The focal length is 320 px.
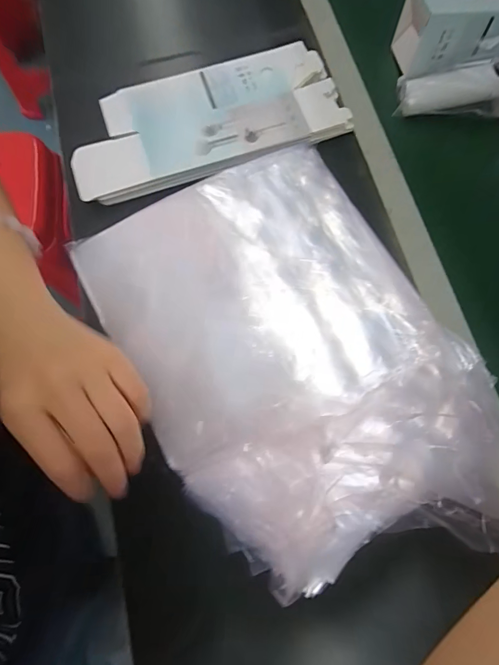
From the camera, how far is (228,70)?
1.184ft

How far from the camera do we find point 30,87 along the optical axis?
3.773 feet

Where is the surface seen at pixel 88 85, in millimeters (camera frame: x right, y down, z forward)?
(-420, -648, 939)

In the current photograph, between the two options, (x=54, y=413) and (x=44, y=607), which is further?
(x=44, y=607)

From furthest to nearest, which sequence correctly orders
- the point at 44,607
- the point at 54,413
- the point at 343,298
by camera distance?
the point at 44,607
the point at 343,298
the point at 54,413

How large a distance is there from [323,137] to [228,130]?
98 millimetres

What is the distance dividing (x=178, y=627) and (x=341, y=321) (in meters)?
0.283

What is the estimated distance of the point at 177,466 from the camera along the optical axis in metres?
0.253

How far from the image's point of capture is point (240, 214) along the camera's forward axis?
0.966 ft

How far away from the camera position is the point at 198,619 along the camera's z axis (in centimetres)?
25.3

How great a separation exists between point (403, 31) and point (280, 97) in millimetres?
169

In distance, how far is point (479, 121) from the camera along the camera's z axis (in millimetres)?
359

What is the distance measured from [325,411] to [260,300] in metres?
0.103

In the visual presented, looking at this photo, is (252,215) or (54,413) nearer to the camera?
(54,413)

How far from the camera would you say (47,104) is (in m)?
1.181

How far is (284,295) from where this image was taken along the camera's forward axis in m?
0.265

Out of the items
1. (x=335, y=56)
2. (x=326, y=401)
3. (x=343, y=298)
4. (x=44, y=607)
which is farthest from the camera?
(x=335, y=56)

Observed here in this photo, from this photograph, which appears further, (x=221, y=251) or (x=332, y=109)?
(x=332, y=109)

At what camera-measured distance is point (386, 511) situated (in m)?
0.235

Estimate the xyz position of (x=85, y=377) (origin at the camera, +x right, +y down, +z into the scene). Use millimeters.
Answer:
(-96, 27, 194)

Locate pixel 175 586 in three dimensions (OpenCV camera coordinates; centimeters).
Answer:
(-6.6, 22.7, 27.1)

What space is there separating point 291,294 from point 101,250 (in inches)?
7.44

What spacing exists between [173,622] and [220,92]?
49.6 centimetres
